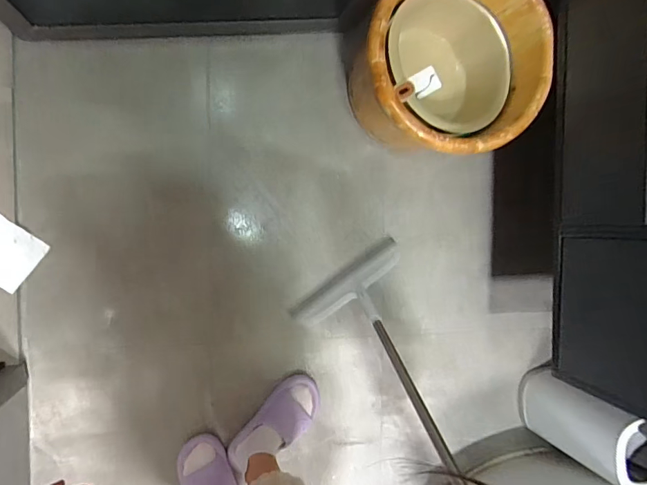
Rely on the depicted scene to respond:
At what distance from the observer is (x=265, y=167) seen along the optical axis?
962 mm

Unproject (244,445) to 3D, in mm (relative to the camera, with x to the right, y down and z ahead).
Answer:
(-190, 476, 959)

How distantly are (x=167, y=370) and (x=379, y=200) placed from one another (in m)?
0.66

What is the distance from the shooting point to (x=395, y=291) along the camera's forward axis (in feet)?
3.55

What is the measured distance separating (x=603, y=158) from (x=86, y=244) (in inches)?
39.41

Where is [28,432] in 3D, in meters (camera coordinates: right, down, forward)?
(-0.651, 0.418, 0.842)

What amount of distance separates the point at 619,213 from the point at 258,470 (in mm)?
810

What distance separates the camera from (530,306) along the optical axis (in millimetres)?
1112

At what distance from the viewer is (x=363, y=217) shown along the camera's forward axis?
1039 mm

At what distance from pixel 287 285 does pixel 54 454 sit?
646mm

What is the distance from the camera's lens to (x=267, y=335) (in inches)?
37.99

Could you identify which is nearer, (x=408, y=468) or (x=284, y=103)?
(x=284, y=103)

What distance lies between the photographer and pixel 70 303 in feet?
2.81

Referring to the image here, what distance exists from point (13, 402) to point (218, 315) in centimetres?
45.6

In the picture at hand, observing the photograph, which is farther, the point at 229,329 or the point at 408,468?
the point at 408,468

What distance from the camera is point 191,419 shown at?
0.96 meters

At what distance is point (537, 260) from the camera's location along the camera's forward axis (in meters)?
1.13

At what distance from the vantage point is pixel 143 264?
2.965 feet

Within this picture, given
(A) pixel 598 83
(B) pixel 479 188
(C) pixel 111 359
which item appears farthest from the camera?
(B) pixel 479 188

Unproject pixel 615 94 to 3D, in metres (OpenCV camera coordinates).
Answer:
(0.466, -0.240, 0.734)

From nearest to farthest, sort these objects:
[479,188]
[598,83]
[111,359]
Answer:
[598,83] < [111,359] < [479,188]

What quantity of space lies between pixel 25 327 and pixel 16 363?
0.08 metres

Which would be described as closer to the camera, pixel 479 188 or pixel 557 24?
pixel 557 24
